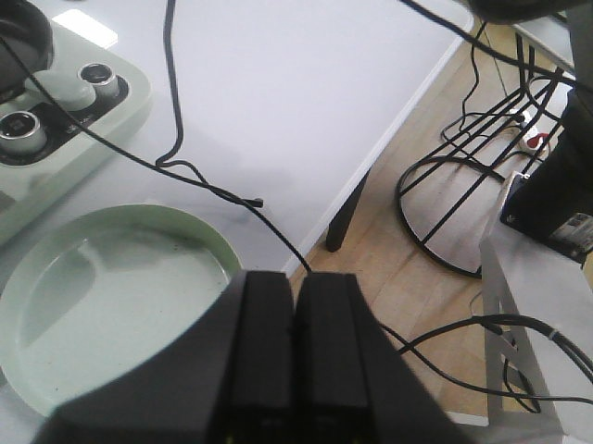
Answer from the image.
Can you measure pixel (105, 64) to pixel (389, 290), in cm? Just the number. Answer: 111.9
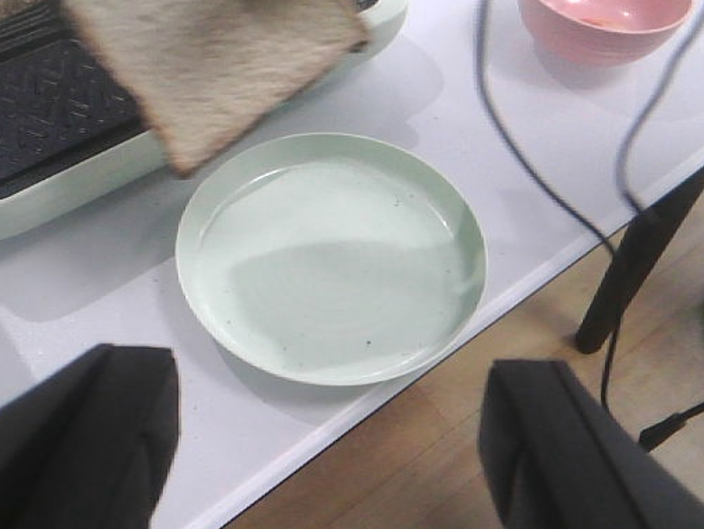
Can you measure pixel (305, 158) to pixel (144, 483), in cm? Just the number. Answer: 37.9
